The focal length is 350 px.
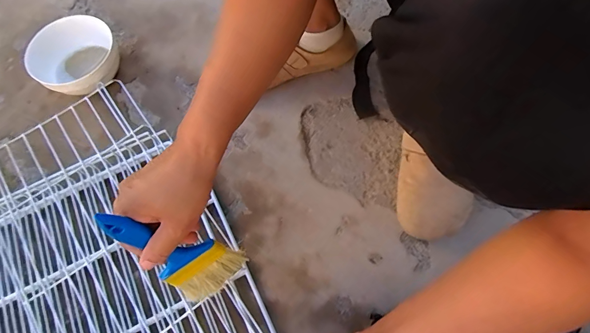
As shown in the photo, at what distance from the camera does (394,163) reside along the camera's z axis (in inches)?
21.36

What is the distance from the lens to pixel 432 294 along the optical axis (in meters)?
0.309

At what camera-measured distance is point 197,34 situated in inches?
26.16

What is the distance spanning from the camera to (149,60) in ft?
2.117

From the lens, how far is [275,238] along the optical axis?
49.9cm

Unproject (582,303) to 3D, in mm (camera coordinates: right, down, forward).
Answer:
(196, 93, 235)

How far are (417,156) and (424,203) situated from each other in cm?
6.6

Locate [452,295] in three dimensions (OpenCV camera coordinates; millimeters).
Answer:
(133, 109, 293)

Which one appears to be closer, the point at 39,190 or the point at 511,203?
the point at 511,203

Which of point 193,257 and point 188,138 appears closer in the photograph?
point 188,138

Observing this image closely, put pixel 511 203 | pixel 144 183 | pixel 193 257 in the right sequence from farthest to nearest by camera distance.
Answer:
1. pixel 193 257
2. pixel 144 183
3. pixel 511 203

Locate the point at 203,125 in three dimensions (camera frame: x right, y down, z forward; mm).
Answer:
(-80, -36, 305)

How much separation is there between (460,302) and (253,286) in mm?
273

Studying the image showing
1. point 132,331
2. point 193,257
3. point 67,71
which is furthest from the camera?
point 67,71

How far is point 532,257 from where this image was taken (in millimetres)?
253

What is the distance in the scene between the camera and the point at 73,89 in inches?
21.94

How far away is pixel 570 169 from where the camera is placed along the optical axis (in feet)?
0.540

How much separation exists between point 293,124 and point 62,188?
368mm

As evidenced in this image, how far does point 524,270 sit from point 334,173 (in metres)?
0.311

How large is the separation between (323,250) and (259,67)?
0.282 meters

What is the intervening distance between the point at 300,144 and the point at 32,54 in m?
0.467

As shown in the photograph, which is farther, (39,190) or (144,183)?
(39,190)

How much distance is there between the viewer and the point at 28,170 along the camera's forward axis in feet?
1.843
